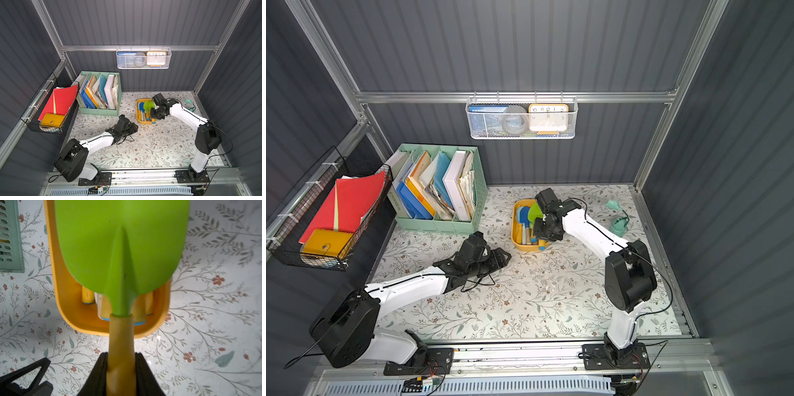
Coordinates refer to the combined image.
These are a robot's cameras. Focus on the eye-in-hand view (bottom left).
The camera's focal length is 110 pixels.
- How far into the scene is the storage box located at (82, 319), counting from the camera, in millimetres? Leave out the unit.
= 181
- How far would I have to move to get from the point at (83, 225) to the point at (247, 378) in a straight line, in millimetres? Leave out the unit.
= 297
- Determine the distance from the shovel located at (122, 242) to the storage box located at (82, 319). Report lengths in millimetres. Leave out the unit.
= 150
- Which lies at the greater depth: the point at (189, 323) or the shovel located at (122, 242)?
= point at (189, 323)
